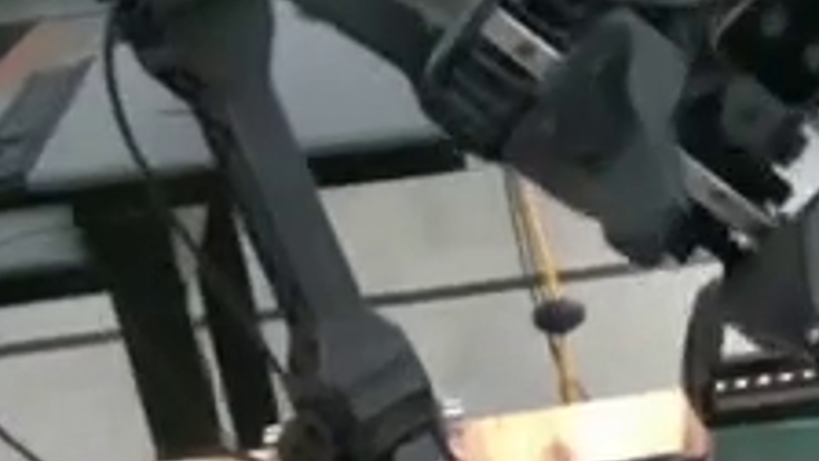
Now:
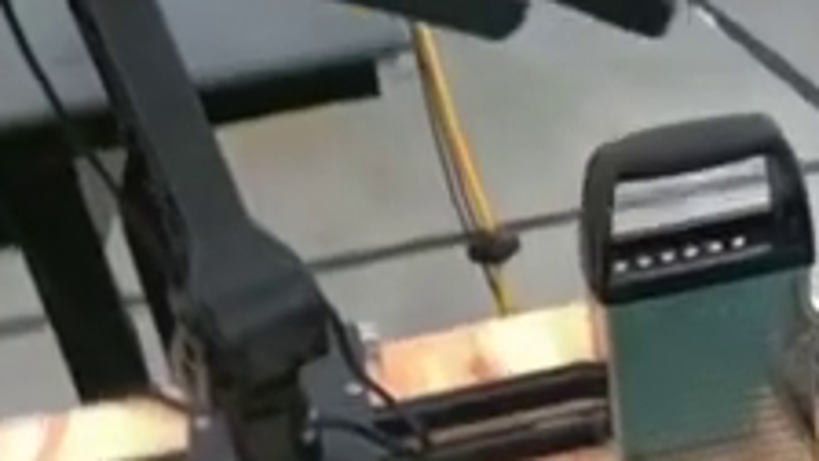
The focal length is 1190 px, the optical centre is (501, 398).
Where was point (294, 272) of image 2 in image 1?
[404, 355]
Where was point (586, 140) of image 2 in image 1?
hidden
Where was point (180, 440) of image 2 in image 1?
out of view
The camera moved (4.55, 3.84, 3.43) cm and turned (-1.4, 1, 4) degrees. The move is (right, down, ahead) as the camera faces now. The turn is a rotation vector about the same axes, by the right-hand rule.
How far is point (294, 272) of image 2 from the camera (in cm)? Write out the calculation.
In image 1: (404, 355)
Lens distortion: small
Corrected for the turn = (404, 355) rotated by (1.4, -1, -4) degrees = (379, 333)
Parallax in x = 379 − 294 = 85 px
Pixels from centre = 379 − 501 = -122 px
Depth = (focal length × move right − pixels from centre × move ahead) ÷ parallax = (1190 × 4.55 − (-122) × 3.43) ÷ 85 = (5414.5 − (-418.46)) ÷ 85 = 5832.96 ÷ 85 = 68.6 cm
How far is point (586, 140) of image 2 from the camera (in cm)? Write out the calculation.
In image 1: hidden, so can't triangulate
Estimated depth ≈ 341.1 cm
